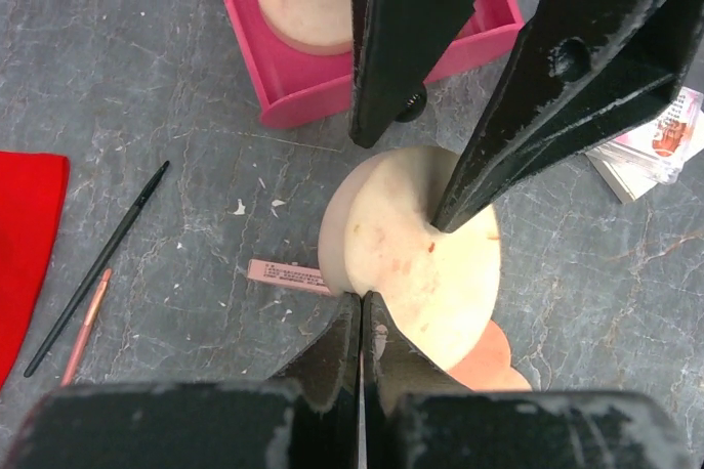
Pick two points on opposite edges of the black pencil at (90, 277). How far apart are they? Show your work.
Actual span ≈ 16.2 cm
Endpoints: (26, 376), (167, 160)
Apparent span = sqrt((167 - 26)^2 + (376 - 160)^2) = 258 px
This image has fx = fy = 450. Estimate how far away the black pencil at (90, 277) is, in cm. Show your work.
Depth = focal length * actual span / apparent span = 450 * 16.2 / 258 = 28.3 cm
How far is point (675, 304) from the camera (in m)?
0.300
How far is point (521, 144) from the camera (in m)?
0.118
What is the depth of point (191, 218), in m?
0.293
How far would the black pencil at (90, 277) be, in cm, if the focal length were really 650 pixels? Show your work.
Depth = focal length * actual span / apparent span = 650 * 16.2 / 258 = 40.8 cm
